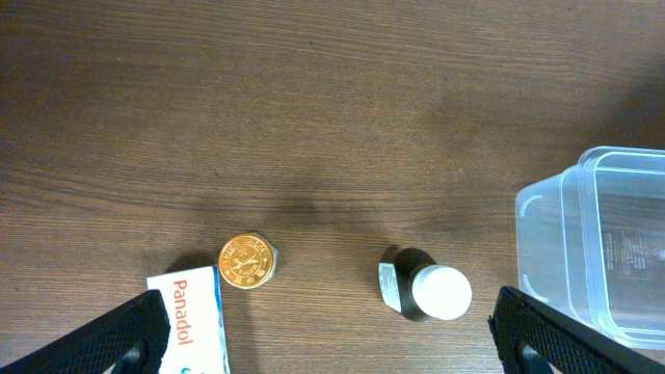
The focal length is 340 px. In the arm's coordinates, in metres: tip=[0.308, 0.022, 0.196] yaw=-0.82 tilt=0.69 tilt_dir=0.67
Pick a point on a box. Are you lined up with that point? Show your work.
Box: pixel (194, 354)
Going straight down, the gripper lands at: (314, 278)
Error right in the picture ≈ -0.088 m
Error up in the picture ≈ -0.055 m
Picture right, in the arm's axes = (cos(yaw), sin(yaw)) = (cos(-0.82), sin(-0.82)) = (0.682, -0.731)
Picture up, in the arm's axes = (-sin(yaw), cos(yaw)) = (0.731, 0.682)
Move = error right · picture right + error up · picture up = -0.088 · (0.682, -0.731) + (-0.055) · (0.731, 0.682) = (-0.100, 0.027) m
Target = tip + move = (0.308, 0.022) + (-0.100, 0.027) = (0.208, 0.049) m
Distance to move = √((-0.100)² + 0.027²) = 0.104 m
Lined up (within 0.02 m)? 0.104 ≥ 0.02, so no
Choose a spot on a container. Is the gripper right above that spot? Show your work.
Container: pixel (589, 214)
Going straight down, the gripper lands at: (314, 278)
Error right in the picture ≈ 0.181 m
Error up in the picture ≈ 0.047 m
Picture right, in the arm's axes = (cos(yaw), sin(yaw)) = (cos(-0.82), sin(-0.82)) = (0.682, -0.731)
Picture up, in the arm's axes = (-sin(yaw), cos(yaw)) = (0.731, 0.682)
Move = error right · picture right + error up · picture up = 0.181 · (0.682, -0.731) + 0.047 · (0.731, 0.682) = (0.158, -0.100) m
Target = tip + move = (0.308, 0.022) + (0.158, -0.100) = (0.466, -0.078) m
Distance to move = √(0.158² + (-0.100)²) = 0.187 m
Lined up (within 0.02 m)? 0.187 ≥ 0.02, so no
